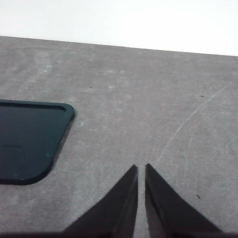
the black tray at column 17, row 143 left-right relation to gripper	left
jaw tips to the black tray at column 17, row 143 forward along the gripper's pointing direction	15.7 cm
